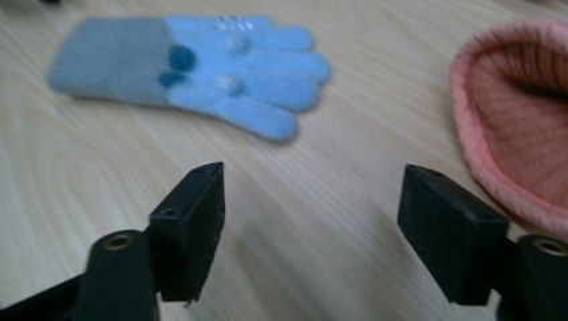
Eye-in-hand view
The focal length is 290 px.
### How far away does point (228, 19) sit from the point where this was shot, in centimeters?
16.9 cm

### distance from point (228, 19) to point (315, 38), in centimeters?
5.2 cm

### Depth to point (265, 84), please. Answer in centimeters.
14.3 cm

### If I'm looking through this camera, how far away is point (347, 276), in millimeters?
105 mm

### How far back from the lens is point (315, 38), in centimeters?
16.7 cm

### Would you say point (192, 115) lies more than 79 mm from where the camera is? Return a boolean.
true

